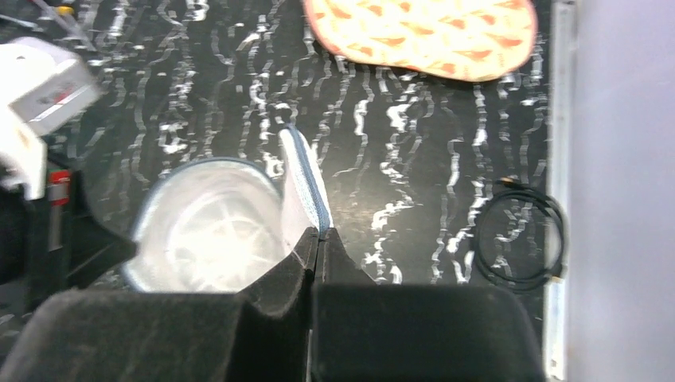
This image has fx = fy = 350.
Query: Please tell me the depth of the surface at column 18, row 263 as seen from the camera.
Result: Roughly 18.3 cm from the viewpoint.
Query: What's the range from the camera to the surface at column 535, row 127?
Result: 51.2 cm from the camera.
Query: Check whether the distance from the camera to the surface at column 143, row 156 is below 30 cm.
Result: No
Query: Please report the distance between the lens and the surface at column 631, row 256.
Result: Around 42.3 cm.
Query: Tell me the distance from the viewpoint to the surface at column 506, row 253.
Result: It's roughly 47.5 cm from the lens.
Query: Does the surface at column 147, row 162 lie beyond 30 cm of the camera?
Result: Yes
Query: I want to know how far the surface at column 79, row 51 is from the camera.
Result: It's about 44.5 cm away.
